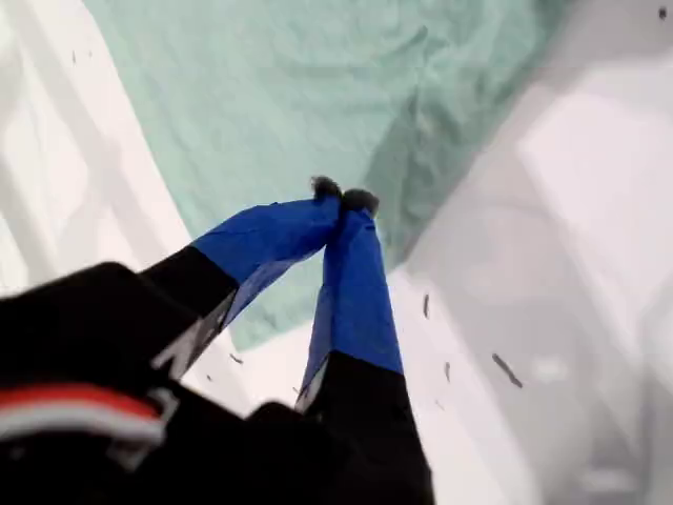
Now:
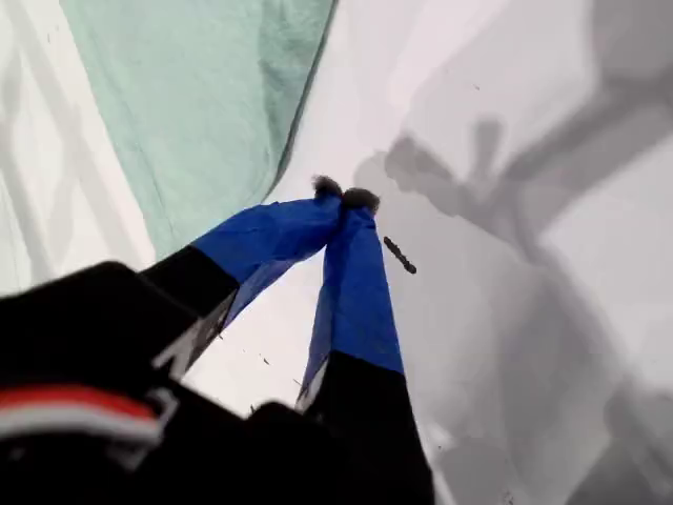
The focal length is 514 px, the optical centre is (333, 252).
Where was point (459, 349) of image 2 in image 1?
[573, 442]
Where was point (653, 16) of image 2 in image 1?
out of view
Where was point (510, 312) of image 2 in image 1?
[627, 425]
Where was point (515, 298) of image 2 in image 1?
[634, 416]
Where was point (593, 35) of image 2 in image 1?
out of view
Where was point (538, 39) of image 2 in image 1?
out of view
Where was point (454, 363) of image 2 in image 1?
[566, 451]
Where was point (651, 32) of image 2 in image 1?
out of view
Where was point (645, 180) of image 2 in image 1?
out of view
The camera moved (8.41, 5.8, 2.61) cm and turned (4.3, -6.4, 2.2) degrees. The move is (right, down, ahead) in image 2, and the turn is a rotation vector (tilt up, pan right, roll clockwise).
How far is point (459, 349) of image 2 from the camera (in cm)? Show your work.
Match in image 1: (573, 442)
Lens distortion: small
Without the rotation = (573, 442) rotated by (-4.3, 6.4, -2.2) degrees = (665, 490)
Disparity in x = 665 - 459 = 206 px
Pixels from centre = 665 - 333 = 332 px
Depth = (focal length · move right - pixels from centre · move ahead) / disparity = (514 · 8.41 - 332 · 2.61) / 206 = (4322.74 - 866.52) / 206 = 3456.22 / 206 = 16.8 cm
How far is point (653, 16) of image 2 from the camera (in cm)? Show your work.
Match in image 1: out of view, so can't triangulate
Estimated depth ≈ 10.9 cm
